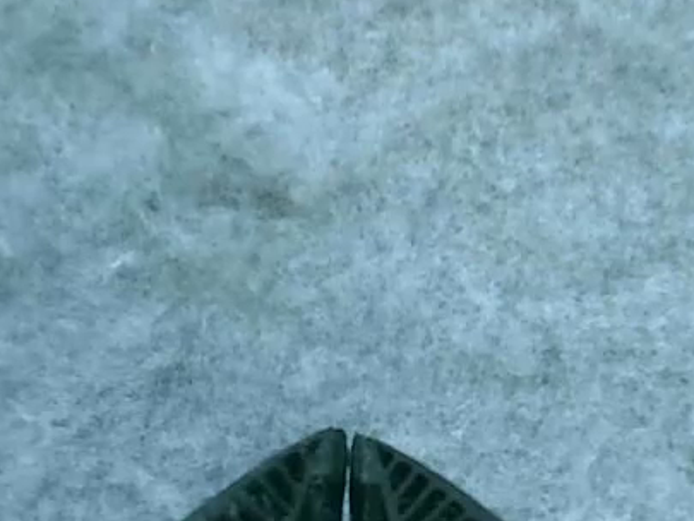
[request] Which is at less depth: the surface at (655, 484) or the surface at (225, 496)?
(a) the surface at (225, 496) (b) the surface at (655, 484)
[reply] a
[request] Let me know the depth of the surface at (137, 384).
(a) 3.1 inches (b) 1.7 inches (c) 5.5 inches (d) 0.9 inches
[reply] c
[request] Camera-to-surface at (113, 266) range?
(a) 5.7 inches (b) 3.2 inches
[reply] a
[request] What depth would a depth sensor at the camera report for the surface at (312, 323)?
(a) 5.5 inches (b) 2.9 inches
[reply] a
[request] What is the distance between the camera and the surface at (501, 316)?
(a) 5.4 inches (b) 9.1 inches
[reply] a
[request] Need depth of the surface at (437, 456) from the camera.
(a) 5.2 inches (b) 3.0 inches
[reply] a
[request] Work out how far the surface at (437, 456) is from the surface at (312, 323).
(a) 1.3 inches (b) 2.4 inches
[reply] a
